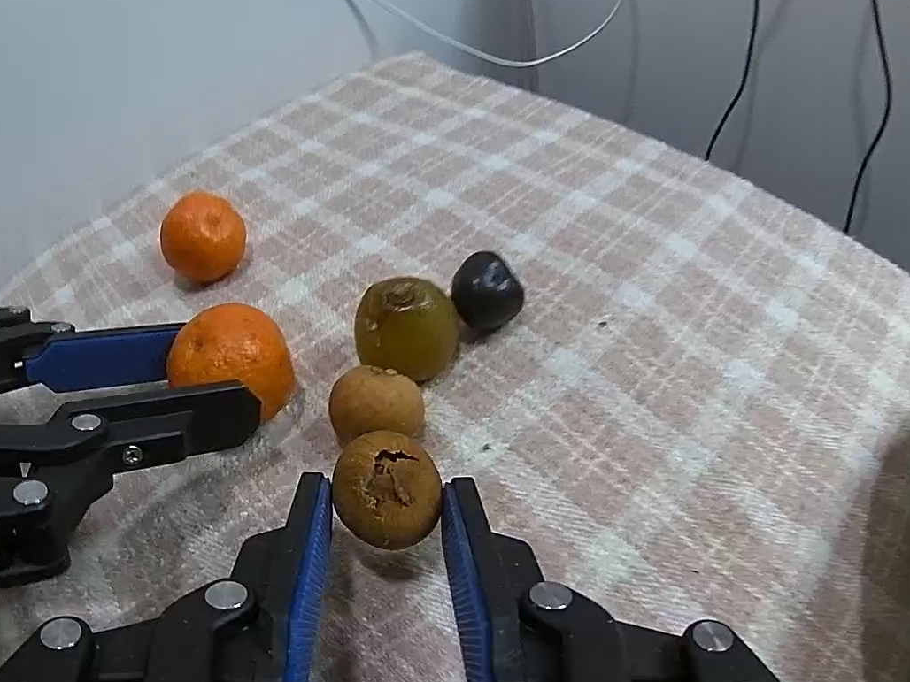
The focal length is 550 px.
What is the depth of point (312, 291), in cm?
20.6
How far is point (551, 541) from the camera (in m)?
0.129
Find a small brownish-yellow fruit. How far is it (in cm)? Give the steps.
Position in the image: (383, 476)
Edges: (381, 547), (392, 432)
Span in the image = √((392 − 381)² + (547 − 432)²) = 116 px
Physical span ≈ 2.6 cm
Distance = focal length × physical span / span in the image = 550 × 2.6 / 116 = 12.3 cm
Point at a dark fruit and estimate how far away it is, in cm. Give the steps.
Position in the image: (487, 292)
Edges: (463, 262), (506, 323)
Span in the image = √((506 − 463)² + (323 − 262)²) = 75 px
Physical span ≈ 2.4 cm
Distance = focal length × physical span / span in the image = 550 × 2.4 / 75 = 17.6 cm
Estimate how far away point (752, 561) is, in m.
0.111
